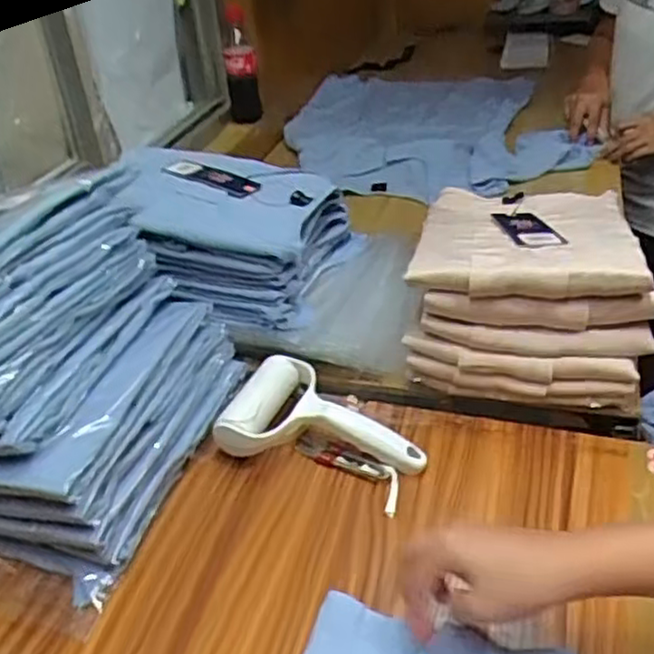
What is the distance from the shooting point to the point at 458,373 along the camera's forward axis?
68.3cm

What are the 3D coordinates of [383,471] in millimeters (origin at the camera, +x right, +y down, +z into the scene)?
(52, 132, 649)

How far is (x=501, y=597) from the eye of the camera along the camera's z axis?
43.1cm

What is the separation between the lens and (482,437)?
68.4cm

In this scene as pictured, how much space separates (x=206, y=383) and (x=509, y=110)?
0.92 m

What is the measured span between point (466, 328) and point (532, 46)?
53.27 inches

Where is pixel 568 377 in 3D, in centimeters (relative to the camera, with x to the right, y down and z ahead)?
(22.1, 4.6, 65.3)

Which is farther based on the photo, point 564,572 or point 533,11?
point 533,11

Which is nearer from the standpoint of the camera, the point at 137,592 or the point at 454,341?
the point at 137,592

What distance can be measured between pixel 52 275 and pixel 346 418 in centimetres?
28.5

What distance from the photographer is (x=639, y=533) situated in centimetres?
41.5

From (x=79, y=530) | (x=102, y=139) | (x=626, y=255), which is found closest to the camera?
(x=79, y=530)

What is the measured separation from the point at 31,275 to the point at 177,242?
7.69 inches

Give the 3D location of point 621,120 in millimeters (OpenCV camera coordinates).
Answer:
(507, -356, 1222)

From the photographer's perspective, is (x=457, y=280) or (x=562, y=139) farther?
(x=562, y=139)

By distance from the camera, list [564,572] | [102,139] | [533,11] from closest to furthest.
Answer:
1. [564,572]
2. [102,139]
3. [533,11]

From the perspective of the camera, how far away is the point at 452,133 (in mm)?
1277

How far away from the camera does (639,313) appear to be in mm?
637

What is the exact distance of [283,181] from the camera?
84.3 centimetres

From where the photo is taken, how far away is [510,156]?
3.903 feet

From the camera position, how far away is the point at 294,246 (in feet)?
2.34

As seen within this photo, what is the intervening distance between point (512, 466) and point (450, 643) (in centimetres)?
20.7

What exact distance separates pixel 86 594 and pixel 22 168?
53.0 cm
